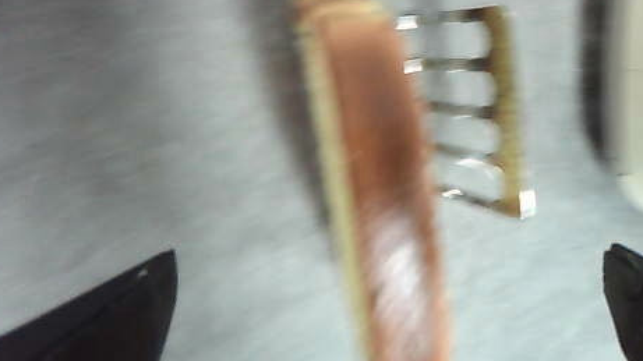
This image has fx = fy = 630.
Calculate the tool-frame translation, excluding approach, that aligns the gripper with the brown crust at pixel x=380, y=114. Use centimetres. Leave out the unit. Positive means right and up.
-0.4, 3.1
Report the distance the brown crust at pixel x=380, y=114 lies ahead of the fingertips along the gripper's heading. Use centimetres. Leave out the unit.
1.8
